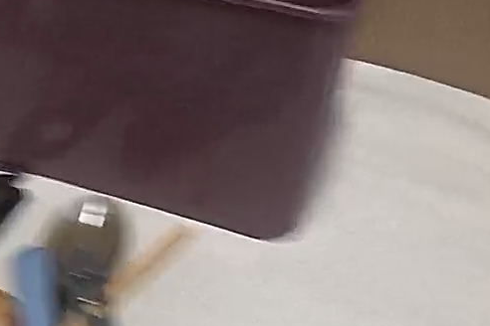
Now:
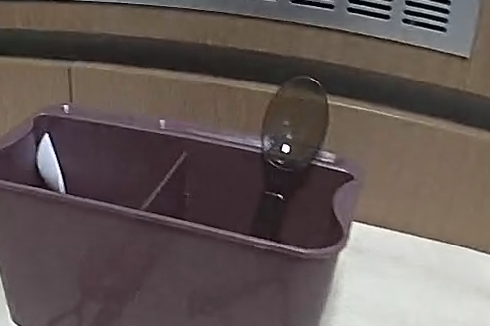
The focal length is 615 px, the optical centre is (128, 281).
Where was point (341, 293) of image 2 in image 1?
[345, 127]
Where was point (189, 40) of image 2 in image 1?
out of view
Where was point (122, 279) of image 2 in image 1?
[75, 71]
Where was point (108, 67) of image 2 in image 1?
out of view
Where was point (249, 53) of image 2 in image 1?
out of view
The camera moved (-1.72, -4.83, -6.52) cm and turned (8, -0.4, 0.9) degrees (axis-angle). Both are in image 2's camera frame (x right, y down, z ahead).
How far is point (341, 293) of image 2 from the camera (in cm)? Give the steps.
Same point in image 1: (345, 127)
Lens distortion: too large to triangulate
Depth ≈ 38.2 cm
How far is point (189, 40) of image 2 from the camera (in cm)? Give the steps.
Same point in image 1: out of view, so can't triangulate
Depth ≈ 40.8 cm
